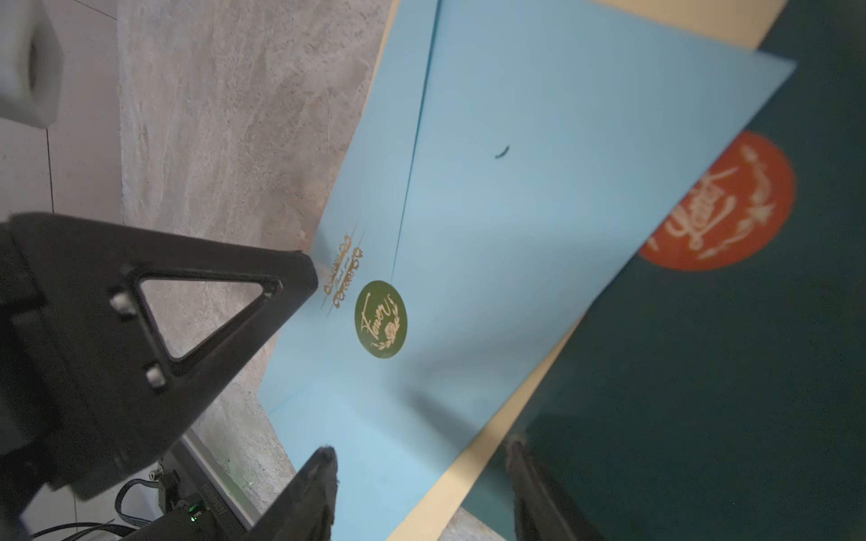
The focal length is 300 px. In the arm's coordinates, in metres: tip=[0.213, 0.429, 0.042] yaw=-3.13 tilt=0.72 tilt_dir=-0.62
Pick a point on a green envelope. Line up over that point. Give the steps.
Green envelope: pixel (702, 397)
Going straight down, the gripper lands at: (460, 425)
Offset right in the picture ≈ 0.067 m
Offset up in the picture ≈ 0.026 m
Picture right, in the arm's axes = (cos(yaw), sin(yaw)) = (cos(-3.13), sin(-3.13)) = (-1.000, -0.012)
Picture up, in the arm's axes = (-sin(yaw), cos(yaw)) = (0.012, -1.000)
Move = offset right · picture right + offset up · picture up = 0.067 · (-1.000, -0.012) + 0.026 · (0.012, -1.000) = (-0.067, -0.027) m
Target = tip + move = (0.213, 0.429) + (-0.067, -0.027) = (0.146, 0.402) m
Distance to move = √((-0.067)² + (-0.027)²) = 0.072 m
Lined up before moving (within 0.02 m)? 0.072 ≥ 0.02, so no
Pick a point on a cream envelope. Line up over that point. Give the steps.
Cream envelope: pixel (449, 488)
Going straight down, the gripper lands at: (460, 425)
Offset right in the picture ≈ -0.005 m
Offset up in the picture ≈ -0.026 m
Picture right, in the arm's axes = (cos(yaw), sin(yaw)) = (cos(-3.13), sin(-3.13)) = (-1.000, -0.012)
Picture up, in the arm's axes = (-sin(yaw), cos(yaw)) = (0.012, -1.000)
Move = offset right · picture right + offset up · picture up = -0.005 · (-1.000, -0.012) + (-0.026) · (0.012, -1.000) = (0.005, 0.026) m
Target = tip + move = (0.213, 0.429) + (0.005, 0.026) = (0.218, 0.455) m
Distance to move = √(0.005² + 0.026²) = 0.026 m
Lined up before moving (within 0.02 m)? 0.026 ≥ 0.02, so no
